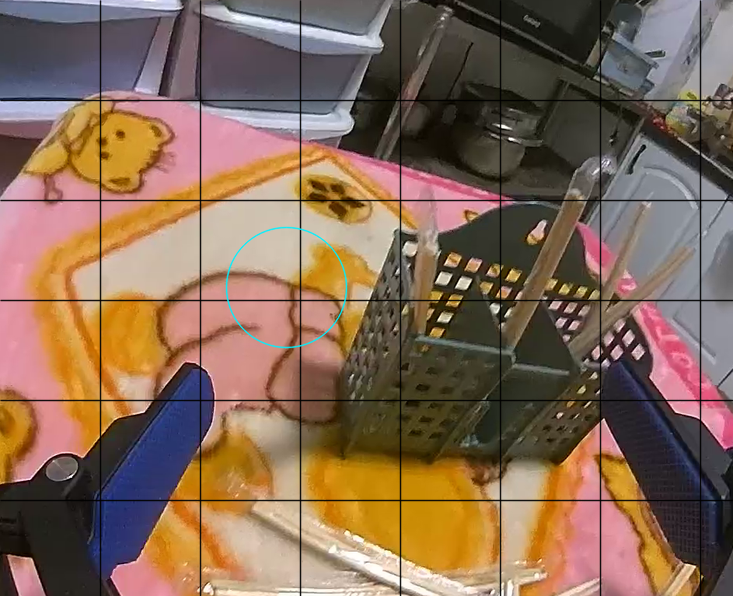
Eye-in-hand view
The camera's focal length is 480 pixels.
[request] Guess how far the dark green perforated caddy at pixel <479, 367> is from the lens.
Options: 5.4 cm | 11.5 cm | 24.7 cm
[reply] 24.7 cm
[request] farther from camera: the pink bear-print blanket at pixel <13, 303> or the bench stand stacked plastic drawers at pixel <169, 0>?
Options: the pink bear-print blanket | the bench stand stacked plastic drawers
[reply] the bench stand stacked plastic drawers
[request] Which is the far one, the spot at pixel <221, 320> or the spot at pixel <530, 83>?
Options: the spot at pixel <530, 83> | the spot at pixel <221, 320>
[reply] the spot at pixel <530, 83>
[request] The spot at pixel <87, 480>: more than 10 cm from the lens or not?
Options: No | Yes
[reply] No
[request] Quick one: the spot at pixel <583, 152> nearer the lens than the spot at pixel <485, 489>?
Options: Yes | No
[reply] No
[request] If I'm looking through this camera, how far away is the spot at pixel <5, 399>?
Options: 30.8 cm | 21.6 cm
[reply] 21.6 cm
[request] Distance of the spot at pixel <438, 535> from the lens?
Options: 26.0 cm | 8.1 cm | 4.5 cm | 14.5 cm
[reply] 26.0 cm
